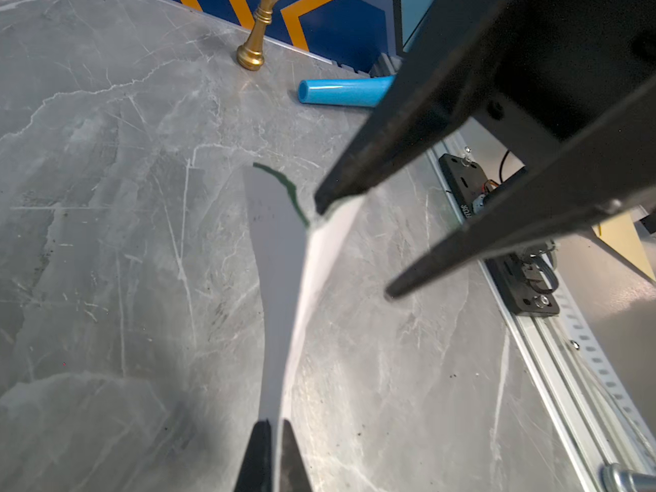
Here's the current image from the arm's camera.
Need the farther of the spot at column 377, row 250 and the spot at column 9, row 154 from the camera.
=> The spot at column 377, row 250
Between the spot at column 393, row 445 and the spot at column 592, row 253, how much farther out is the latter?
=> Roughly 307 millimeters
Range to the spot at column 484, row 397?
=> Roughly 283 millimeters
Need to know if the spot at column 214, row 7 is further from the camera than the spot at column 383, row 344. (yes/no)
=> Yes
